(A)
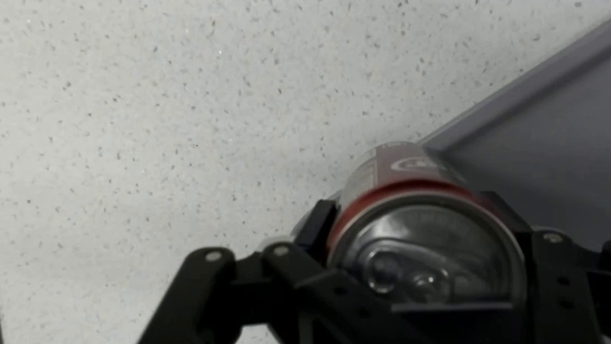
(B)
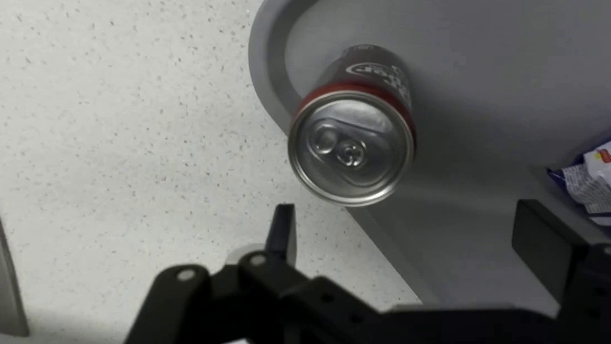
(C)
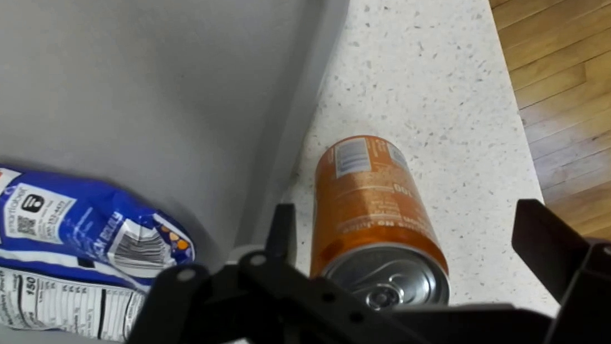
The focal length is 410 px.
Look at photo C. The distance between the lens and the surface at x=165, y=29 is 209 mm.
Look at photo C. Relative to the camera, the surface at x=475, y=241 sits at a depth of 260 mm.
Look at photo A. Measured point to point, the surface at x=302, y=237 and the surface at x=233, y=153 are 133 mm apart.
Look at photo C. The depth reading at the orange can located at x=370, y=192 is 170 mm.
